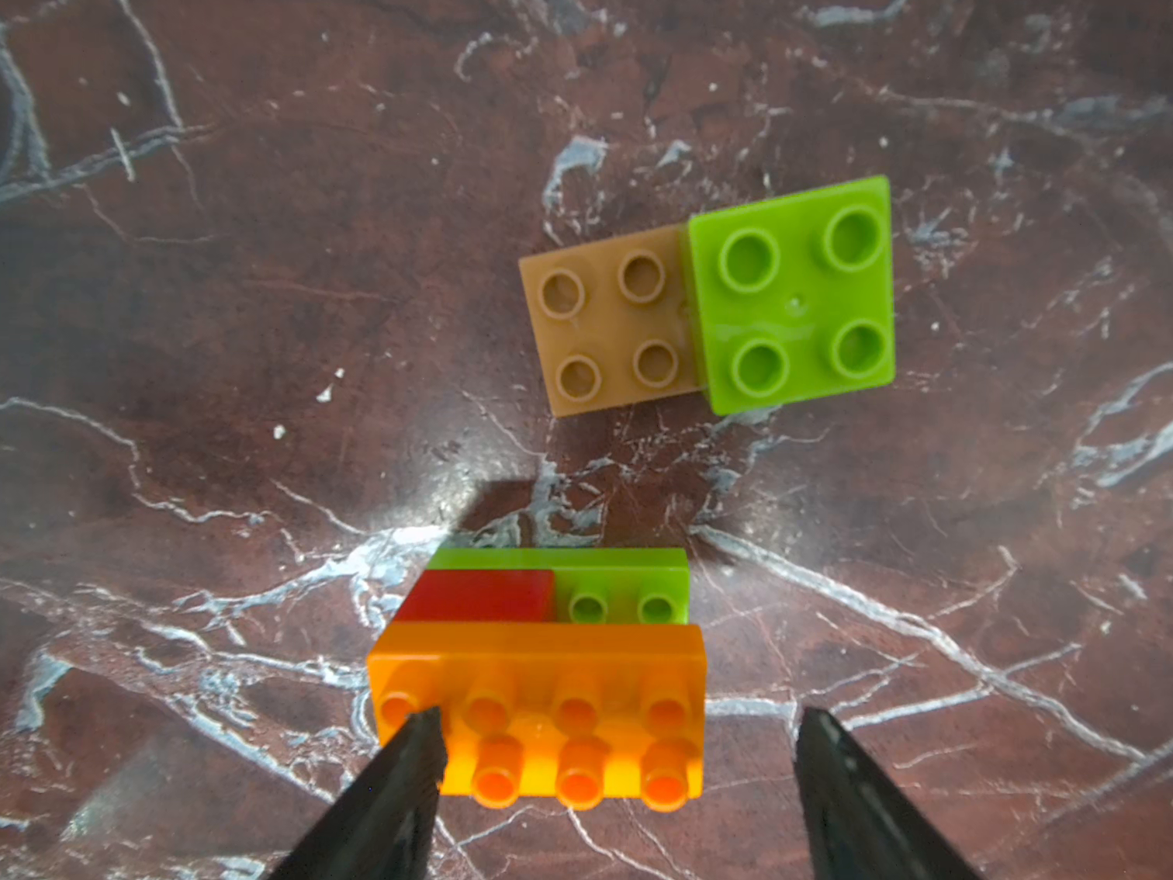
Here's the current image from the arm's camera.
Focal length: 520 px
If a finger tracing straight across the picture must touch the orange oblong studded brick seen at (575, 708) before the lime green brick seen at (792, 259), does it start from the left or right?

Left.

If the lime green brick seen at (792, 259) slides left in the image, does the sideways gap between it and the orange oblong studded brick seen at (575, 708) get smaller?

Yes.

